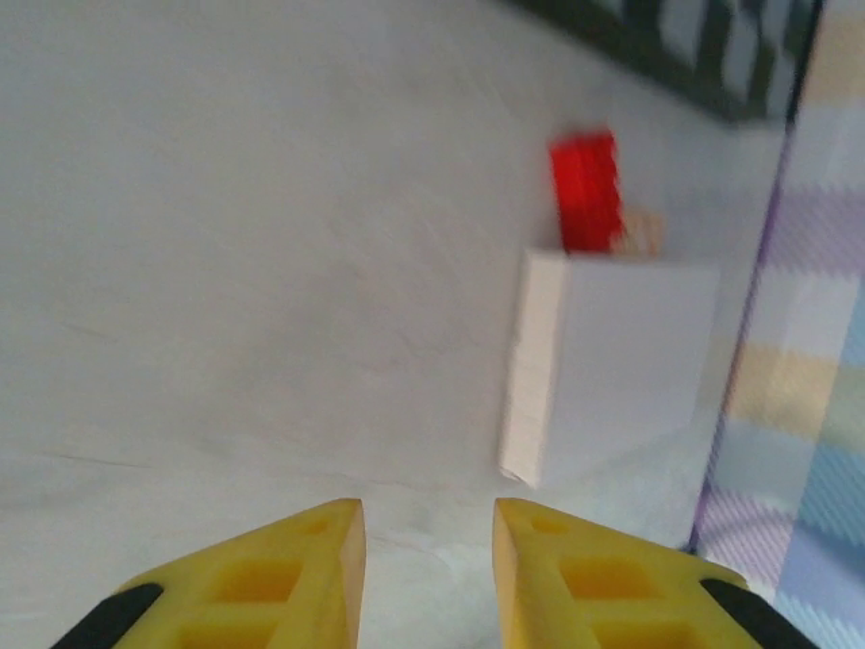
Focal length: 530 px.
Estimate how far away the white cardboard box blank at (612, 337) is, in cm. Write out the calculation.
Physical size ≈ 13.0 cm
Endpoints: (595, 468), (622, 263)
Size in the image = √((622 − 595)² + (468 − 263)²) = 207 px
Depth = focal length × physical size / size in the image = 530 × 13.0 / 207 = 33.3 cm
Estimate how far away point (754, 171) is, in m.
0.48
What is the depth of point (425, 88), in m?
0.23
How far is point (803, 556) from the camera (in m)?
0.57
